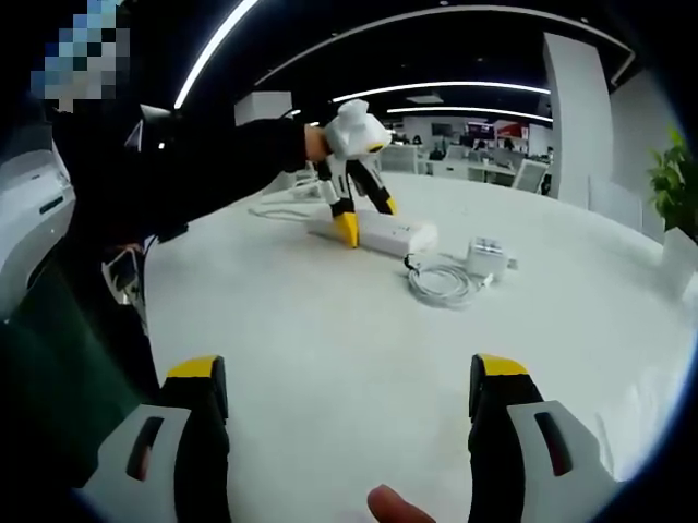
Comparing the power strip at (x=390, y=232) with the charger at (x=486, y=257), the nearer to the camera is the charger.
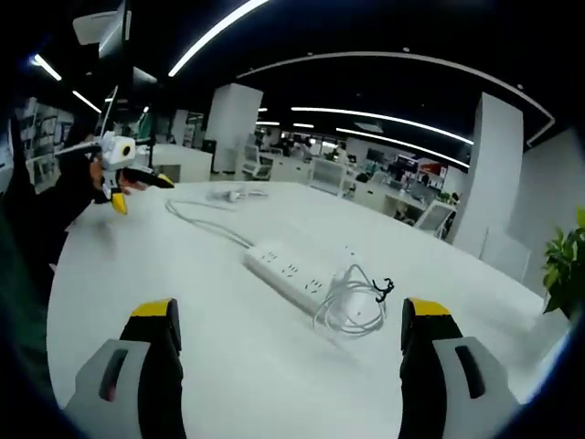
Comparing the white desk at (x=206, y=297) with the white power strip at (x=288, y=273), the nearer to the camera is the white desk.
